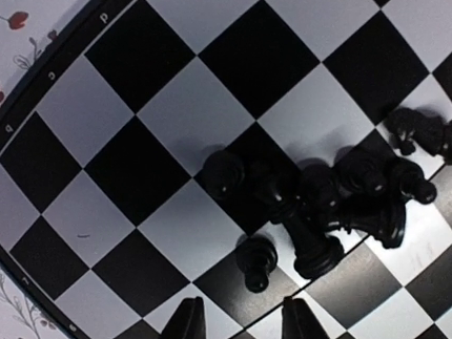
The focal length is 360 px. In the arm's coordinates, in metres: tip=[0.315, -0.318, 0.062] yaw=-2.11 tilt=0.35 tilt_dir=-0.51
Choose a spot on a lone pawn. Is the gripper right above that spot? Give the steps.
Lone pawn: at (257, 262)
Going straight down, the gripper lands at: (245, 272)
Error right in the picture ≈ 0.004 m
Error up in the picture ≈ 0.001 m
Picture right, in the arm's axes = (cos(yaw), sin(yaw)) = (cos(-2.11), sin(-2.11)) = (-0.513, -0.858)
Picture up, in the arm's axes = (-sin(yaw), cos(yaw)) = (0.858, -0.513)
Move = error right × picture right + error up × picture up = 0.004 × (-0.513, -0.858) + 0.001 × (0.858, -0.513) = (-0.001, -0.004) m
New position = tip + move = (0.315, -0.318) + (-0.001, -0.004) = (0.314, -0.322) m
Distance to move = √((-0.001)² + (-0.004)²) = 0.004 m
Lined up (within 0.02 m)? 0.004 < 0.02, so yes
